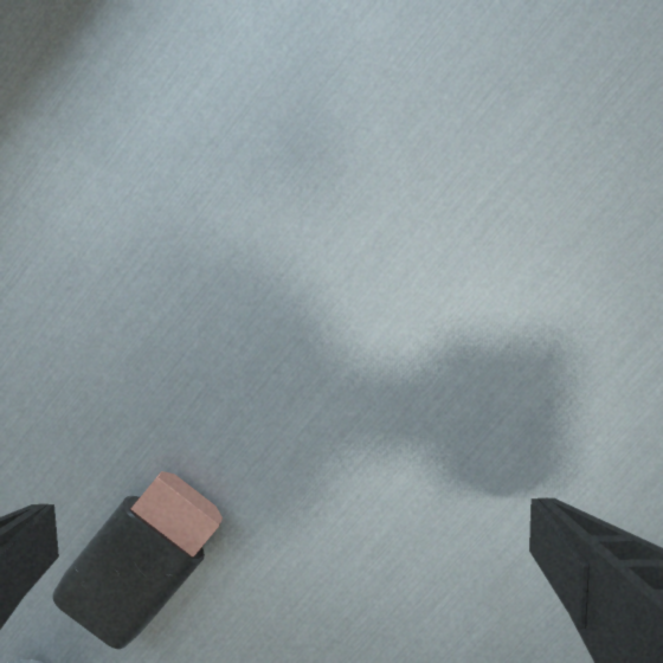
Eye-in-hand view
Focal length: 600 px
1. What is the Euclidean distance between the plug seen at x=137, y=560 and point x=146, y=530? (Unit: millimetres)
Just about 8mm.
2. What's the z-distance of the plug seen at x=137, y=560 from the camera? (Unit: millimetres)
Roughly 150mm.
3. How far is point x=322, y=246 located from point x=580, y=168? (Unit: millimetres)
About 64mm, straight-line.
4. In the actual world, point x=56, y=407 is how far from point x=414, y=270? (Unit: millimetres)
Just about 98mm.
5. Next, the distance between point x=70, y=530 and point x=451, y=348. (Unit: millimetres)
It comes to 111mm.
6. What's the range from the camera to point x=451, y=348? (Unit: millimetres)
Close to 151mm.
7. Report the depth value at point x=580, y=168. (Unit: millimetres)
About 144mm.
